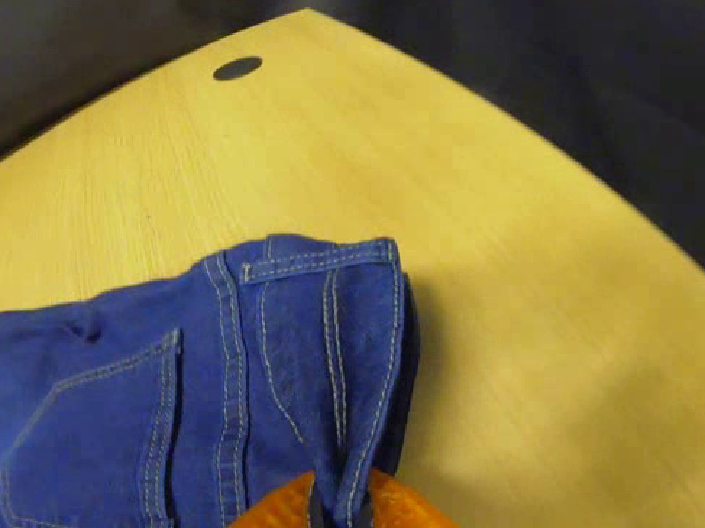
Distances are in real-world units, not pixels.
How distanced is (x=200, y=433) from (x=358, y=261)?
0.100 m

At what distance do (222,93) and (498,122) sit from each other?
277mm

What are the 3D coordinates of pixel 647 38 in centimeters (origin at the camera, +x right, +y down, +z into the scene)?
(30.3, -26.6, 35.0)

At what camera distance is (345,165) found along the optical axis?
1.014 feet

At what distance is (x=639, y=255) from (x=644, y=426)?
0.104 m

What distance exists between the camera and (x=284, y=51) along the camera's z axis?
0.471m

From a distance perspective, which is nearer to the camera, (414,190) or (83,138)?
(414,190)

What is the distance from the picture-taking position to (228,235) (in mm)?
286

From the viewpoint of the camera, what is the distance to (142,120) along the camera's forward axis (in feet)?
1.414

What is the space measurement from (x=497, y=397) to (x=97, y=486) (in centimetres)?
17.4

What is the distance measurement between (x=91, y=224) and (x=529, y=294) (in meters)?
0.321

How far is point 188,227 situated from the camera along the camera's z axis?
0.300 m

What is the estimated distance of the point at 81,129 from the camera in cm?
45.6

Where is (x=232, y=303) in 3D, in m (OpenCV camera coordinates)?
(-0.052, 0.019, 0.196)

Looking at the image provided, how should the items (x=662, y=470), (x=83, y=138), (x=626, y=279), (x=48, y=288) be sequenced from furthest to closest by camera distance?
(x=83, y=138) → (x=48, y=288) → (x=626, y=279) → (x=662, y=470)

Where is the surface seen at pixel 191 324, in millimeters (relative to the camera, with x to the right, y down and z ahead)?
(-73, 31, 200)

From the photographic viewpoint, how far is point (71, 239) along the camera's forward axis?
1.063ft

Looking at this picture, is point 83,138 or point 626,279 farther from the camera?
point 83,138

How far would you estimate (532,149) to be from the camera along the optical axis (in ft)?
0.933

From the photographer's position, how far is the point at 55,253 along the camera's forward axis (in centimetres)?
31.7

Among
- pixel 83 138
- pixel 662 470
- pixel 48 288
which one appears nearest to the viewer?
pixel 662 470

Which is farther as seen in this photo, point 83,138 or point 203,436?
point 83,138

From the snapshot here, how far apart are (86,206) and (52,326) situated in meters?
0.167
